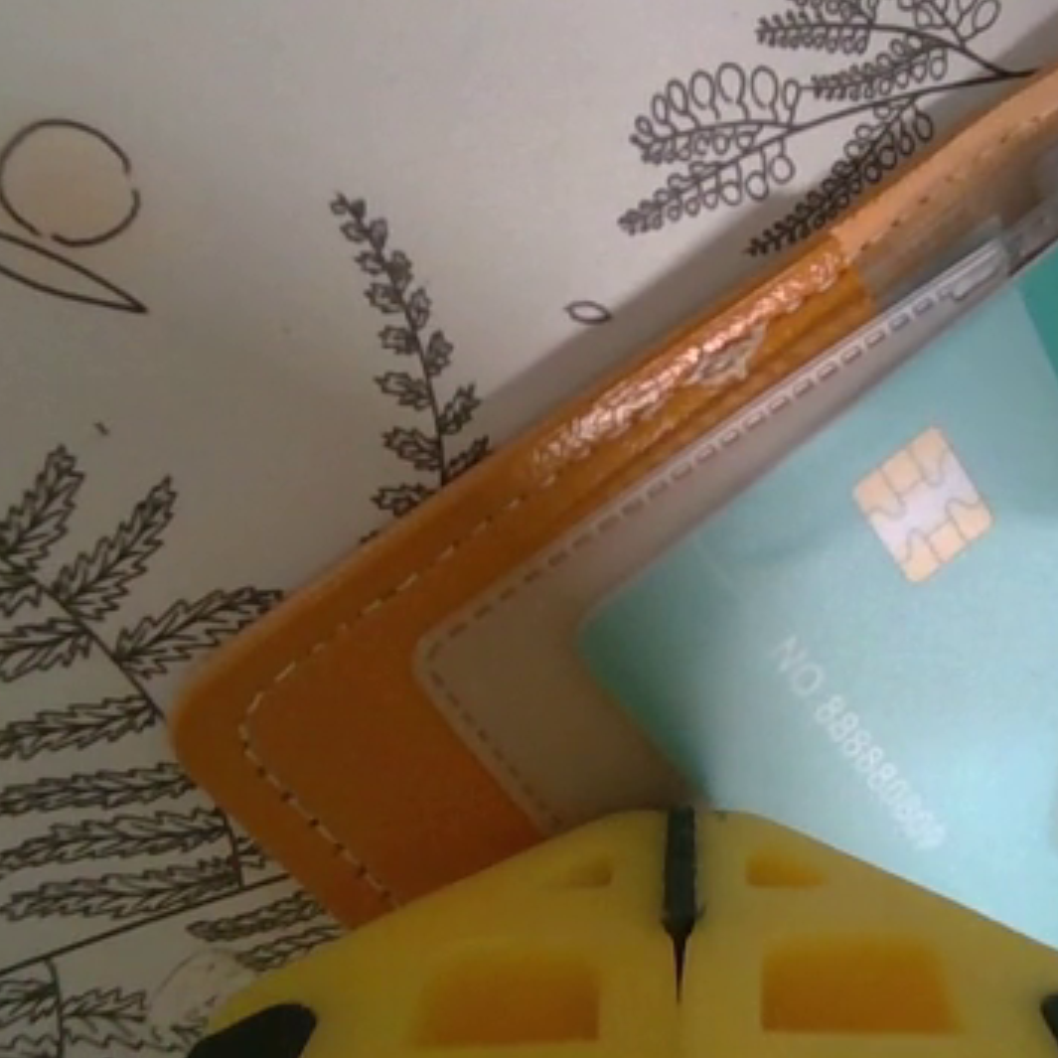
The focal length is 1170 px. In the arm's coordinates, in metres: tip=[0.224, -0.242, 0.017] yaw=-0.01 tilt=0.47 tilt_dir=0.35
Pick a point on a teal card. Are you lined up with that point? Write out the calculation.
Teal card: pixel (1002, 627)
Where the gripper would land: (648, 835)
Offset right in the picture ~ 0.028 m
Offset up in the picture ~ 0.017 m
Picture right, in the arm's axes = (cos(yaw), sin(yaw)) = (cos(-0.01), sin(-0.01)) = (1.000, -0.010)
Picture up, in the arm's axes = (-sin(yaw), cos(yaw)) = (0.010, 1.000)
Move = offset right * picture right + offset up * picture up = 0.028 * (1.000, -0.010) + 0.017 * (0.010, 1.000) = (0.028, 0.017) m
New position = tip + move = (0.224, -0.242) + (0.028, 0.017) = (0.252, -0.225) m
Length of the move = sqrt(0.028**2 + 0.017**2) = 0.033 m
Lined up (within 0.02 m)? 0.033 >= 0.02, so no
